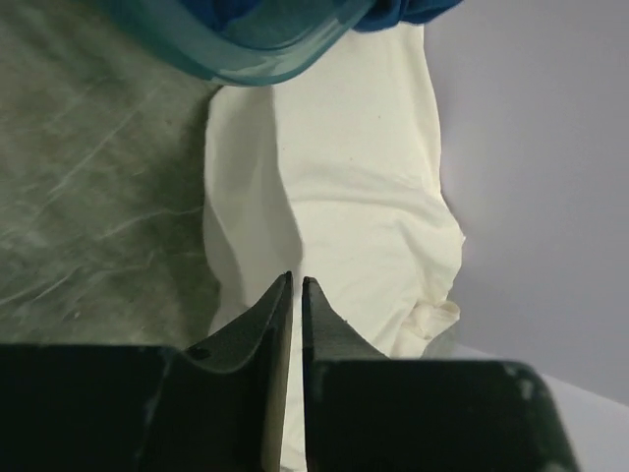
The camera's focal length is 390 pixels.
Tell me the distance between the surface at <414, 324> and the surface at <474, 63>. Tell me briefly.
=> Straight-line distance, the surface at <414, 324> to the surface at <474, 63>: 432mm.
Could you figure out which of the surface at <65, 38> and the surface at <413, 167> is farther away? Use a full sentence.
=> Of the surface at <65, 38> and the surface at <413, 167>, the one sitting further away is the surface at <413, 167>.
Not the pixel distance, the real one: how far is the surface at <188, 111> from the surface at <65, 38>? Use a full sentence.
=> As the crow flies, the surface at <188, 111> to the surface at <65, 38> is 73mm.
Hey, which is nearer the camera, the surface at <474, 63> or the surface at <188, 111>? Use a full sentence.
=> Looking at the surface at <474, 63> and the surface at <188, 111>, the camera sits closer to the surface at <188, 111>.
